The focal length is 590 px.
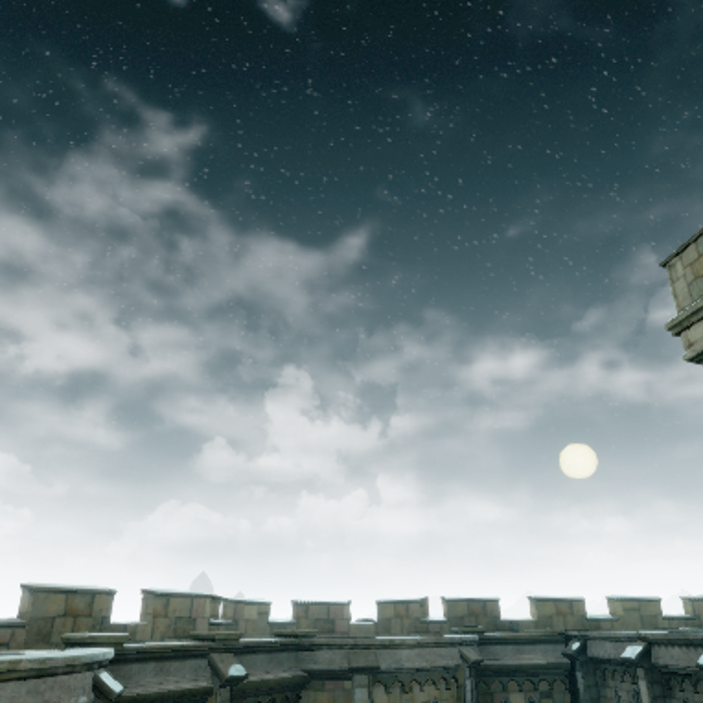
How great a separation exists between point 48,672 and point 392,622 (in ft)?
60.7

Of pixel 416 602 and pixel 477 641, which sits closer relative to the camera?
pixel 477 641

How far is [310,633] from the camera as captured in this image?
16980 mm

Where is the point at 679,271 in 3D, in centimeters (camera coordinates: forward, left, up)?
(1080, -606, 144)

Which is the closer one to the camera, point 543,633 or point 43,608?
point 43,608

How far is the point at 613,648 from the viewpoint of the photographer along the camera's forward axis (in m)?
18.3

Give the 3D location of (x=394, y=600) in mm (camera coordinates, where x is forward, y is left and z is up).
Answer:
(25033, -1901, -10842)

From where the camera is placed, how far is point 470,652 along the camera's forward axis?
731 inches

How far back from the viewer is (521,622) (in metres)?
24.0

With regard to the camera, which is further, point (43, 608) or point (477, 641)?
point (477, 641)

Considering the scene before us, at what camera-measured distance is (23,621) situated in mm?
14456

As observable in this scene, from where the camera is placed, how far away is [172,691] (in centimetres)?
1291

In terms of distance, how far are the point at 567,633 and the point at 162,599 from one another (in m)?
14.0

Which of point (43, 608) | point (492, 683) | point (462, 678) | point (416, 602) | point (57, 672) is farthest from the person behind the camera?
point (416, 602)

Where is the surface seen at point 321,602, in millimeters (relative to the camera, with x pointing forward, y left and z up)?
(25748, 1311, -11211)

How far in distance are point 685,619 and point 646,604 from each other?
186 cm

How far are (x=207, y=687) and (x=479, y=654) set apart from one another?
9.79 metres

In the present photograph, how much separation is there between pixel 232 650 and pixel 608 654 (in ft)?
39.6

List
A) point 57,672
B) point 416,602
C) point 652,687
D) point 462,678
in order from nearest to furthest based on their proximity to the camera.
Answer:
1. point 57,672
2. point 652,687
3. point 462,678
4. point 416,602

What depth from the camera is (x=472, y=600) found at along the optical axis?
24.0 meters

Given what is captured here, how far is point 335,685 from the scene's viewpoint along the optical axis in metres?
16.5

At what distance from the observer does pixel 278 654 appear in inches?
634

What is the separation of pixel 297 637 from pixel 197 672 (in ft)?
11.6
